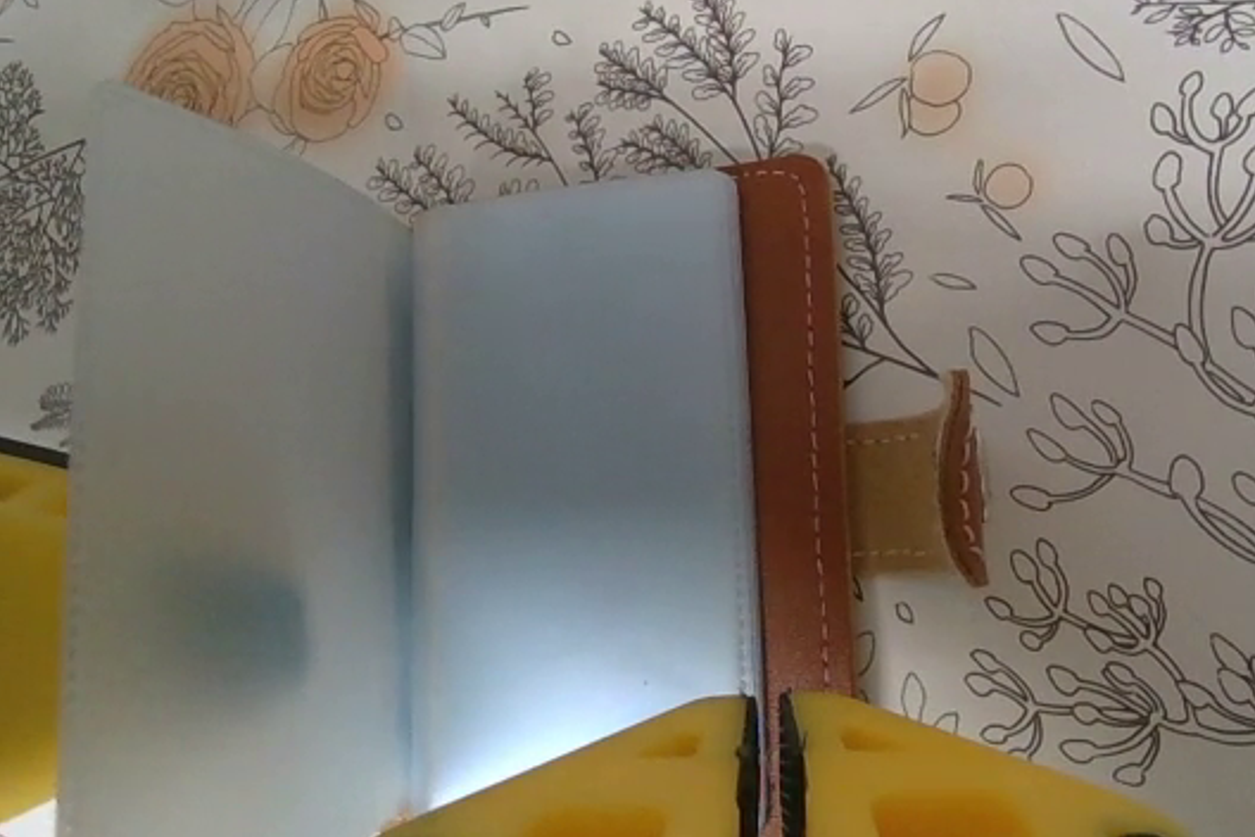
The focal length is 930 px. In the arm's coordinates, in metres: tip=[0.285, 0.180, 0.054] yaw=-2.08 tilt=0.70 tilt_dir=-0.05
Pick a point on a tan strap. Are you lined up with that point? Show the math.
Tan strap: pixel (918, 493)
Spot straight below the gripper: (870, 683)
Gap right in the image: about 0.009 m
Gap up in the image: about 0.025 m
Image right, in the arm's axes = (cos(yaw), sin(yaw)) = (cos(-2.08), sin(-2.08)) = (-0.487, -0.873)
Image up, in the arm's axes = (-sin(yaw), cos(yaw)) = (0.873, -0.487)
Move = gap right * image right + gap up * image up = 0.009 * (-0.487, -0.873) + 0.025 * (0.873, -0.487) = (0.017, -0.020) m
Target = tip + move = (0.285, 0.180) + (0.017, -0.020) = (0.302, 0.160) m
Distance to move = sqrt(0.017^2 + (-0.020)^2) = 0.026 m
Lined up (within 0.02 m)? 0.026 >= 0.02, so no
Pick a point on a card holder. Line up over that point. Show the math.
Card holder: pixel (585, 507)
Spot straight below the gripper: (870, 683)
Gap right in the image: about -0.037 m
Gap up in the image: about 0.025 m
Image right, in the arm's axes = (cos(yaw), sin(yaw)) = (cos(-2.08), sin(-2.08)) = (-0.487, -0.873)
Image up, in the arm's axes = (-sin(yaw), cos(yaw)) = (0.873, -0.487)
Move = gap right * image right + gap up * image up = -0.037 * (-0.487, -0.873) + 0.025 * (0.873, -0.487) = (0.040, 0.020) m
Target = tip + move = (0.285, 0.180) + (0.040, 0.020) = (0.325, 0.200) m
Distance to move = sqrt(0.040^2 + 0.020^2) = 0.045 m
Already lined up (within 0.02 m)? 0.045 >= 0.02, so no
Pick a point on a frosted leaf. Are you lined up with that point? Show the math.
Frosted leaf: pixel (229, 529)
Spot straight below the gripper: (870, 683)
Gap right in the image: about -0.065 m
Gap up in the image: about 0.022 m
Image right, in the arm's axes = (cos(yaw), sin(yaw)) = (cos(-2.08), sin(-2.08)) = (-0.487, -0.873)
Image up, in the arm's axes = (-sin(yaw), cos(yaw)) = (0.873, -0.487)
Move = gap right * image right + gap up * image up = -0.065 * (-0.487, -0.873) + 0.022 * (0.873, -0.487) = (0.051, 0.046) m
Target = tip + move = (0.285, 0.180) + (0.051, 0.046) = (0.336, 0.226) m
Distance to move = sqrt(0.051^2 + 0.046^2) = 0.069 m
Lined up (within 0.02 m)? 0.069 >= 0.02, so no
